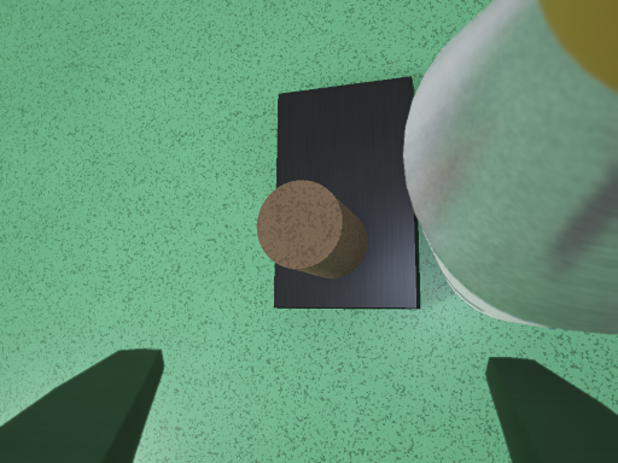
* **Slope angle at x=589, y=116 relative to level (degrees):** 66
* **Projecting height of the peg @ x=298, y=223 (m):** 0.047
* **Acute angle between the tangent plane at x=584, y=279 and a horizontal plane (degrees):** 66
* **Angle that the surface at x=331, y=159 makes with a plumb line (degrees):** 90
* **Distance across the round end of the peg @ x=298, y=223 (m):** 0.032
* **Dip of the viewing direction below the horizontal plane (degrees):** 70
